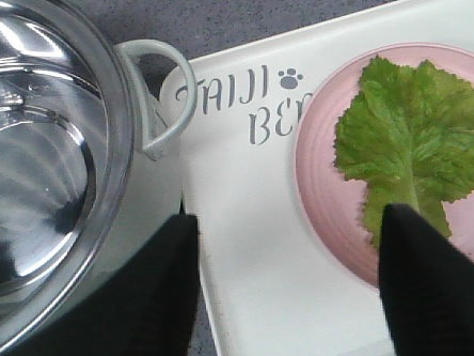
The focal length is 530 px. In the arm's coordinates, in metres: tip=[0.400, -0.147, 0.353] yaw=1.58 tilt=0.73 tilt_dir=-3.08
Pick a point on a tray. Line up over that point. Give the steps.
Tray: at (297, 323)
Going straight down, the gripper lands at: (293, 285)
Offset right in the picture ≈ 0.003 m
Offset up in the picture ≈ -0.024 m
Picture right, in the arm's axes = (cos(yaw), sin(yaw)) = (cos(1.58), sin(1.58)) = (-0.009, 1.000)
Picture up, in the arm's axes = (-sin(yaw), cos(yaw)) = (-1.000, -0.009)
Move = offset right * picture right + offset up * picture up = 0.003 * (-0.009, 1.000) + (-0.024) * (-1.000, -0.009) = (0.024, 0.003) m
Target = tip + move = (0.400, -0.147) + (0.024, 0.003) = (0.424, -0.144) m
Length of the move = sqrt(0.024^2 + 0.003^2) = 0.024 m
Lined up already (within 0.02 m)? 0.024 >= 0.02, so no
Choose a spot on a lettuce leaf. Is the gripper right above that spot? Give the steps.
Lettuce leaf: at (416, 133)
Going straight down, the gripper lands at: (293, 285)
Offset right in the picture ≈ 0.093 m
Offset up in the picture ≈ 0.109 m
Picture right, in the arm's axes = (cos(yaw), sin(yaw)) = (cos(1.58), sin(1.58)) = (-0.009, 1.000)
Picture up, in the arm's axes = (-sin(yaw), cos(yaw)) = (-1.000, -0.009)
Move = offset right * picture right + offset up * picture up = 0.093 * (-0.009, 1.000) + 0.109 * (-1.000, -0.009) = (-0.110, 0.092) m
Target = tip + move = (0.400, -0.147) + (-0.110, 0.092) = (0.290, -0.055) m
Length of the move = sqrt((-0.110)^2 + 0.092^2) = 0.143 m
Lined up (within 0.02 m)? 0.143 >= 0.02, so no
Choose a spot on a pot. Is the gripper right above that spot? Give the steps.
Pot: at (69, 171)
Going straight down, the gripper lands at: (293, 285)
Offset right in the picture ≈ -0.162 m
Offset up in the picture ≈ 0.077 m
Picture right, in the arm's axes = (cos(yaw), sin(yaw)) = (cos(1.58), sin(1.58)) = (-0.009, 1.000)
Picture up, in the arm's axes = (-sin(yaw), cos(yaw)) = (-1.000, -0.009)
Move = offset right * picture right + offset up * picture up = -0.162 * (-0.009, 1.000) + 0.077 * (-1.000, -0.009) = (-0.076, -0.163) m
Target = tip + move = (0.400, -0.147) + (-0.076, -0.163) = (0.324, -0.310) m
Length of the move = sqrt((-0.076)^2 + (-0.163)^2) = 0.180 m
Lined up (within 0.02 m)? 0.180 >= 0.02, so no
